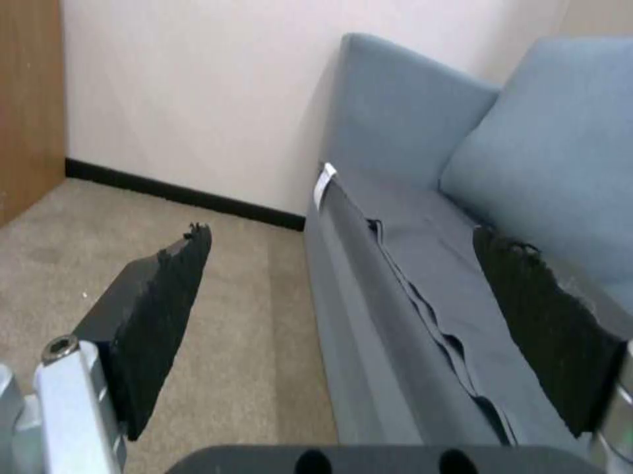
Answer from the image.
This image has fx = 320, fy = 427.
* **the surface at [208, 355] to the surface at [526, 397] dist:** 58.4 cm
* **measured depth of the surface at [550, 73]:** 84.7 cm
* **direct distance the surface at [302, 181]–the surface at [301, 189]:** 2.6 cm
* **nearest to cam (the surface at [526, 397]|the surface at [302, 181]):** The surface at [526, 397]
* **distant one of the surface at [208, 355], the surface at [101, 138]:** The surface at [101, 138]
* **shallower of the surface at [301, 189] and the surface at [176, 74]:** The surface at [176, 74]
